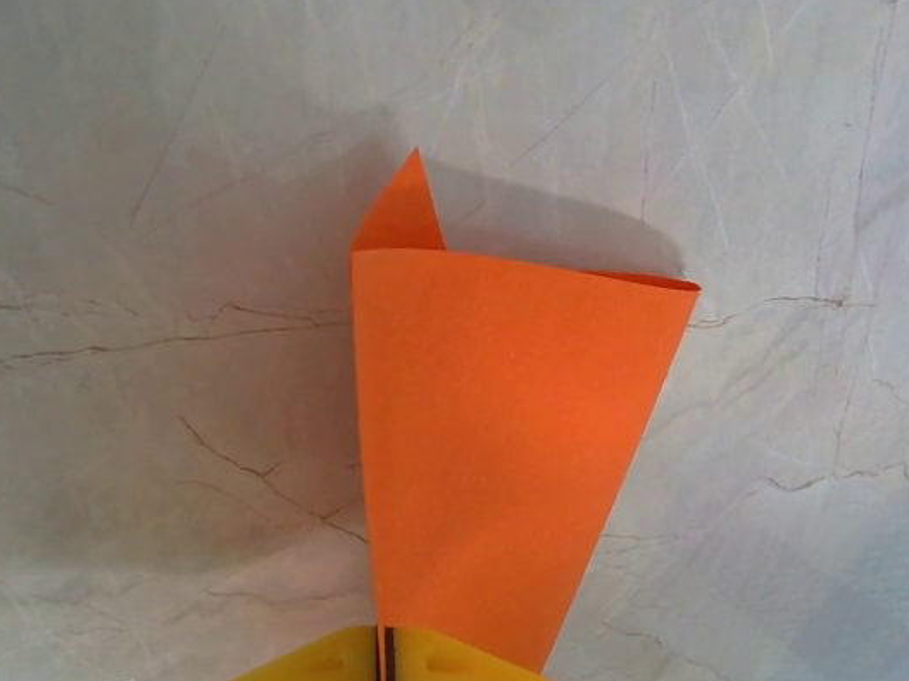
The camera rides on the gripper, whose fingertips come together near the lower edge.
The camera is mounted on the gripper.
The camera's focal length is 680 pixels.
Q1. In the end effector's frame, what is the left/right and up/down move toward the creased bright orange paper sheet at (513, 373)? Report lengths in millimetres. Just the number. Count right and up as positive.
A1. 21, 29

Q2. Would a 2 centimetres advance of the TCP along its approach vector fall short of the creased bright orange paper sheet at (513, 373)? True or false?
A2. true

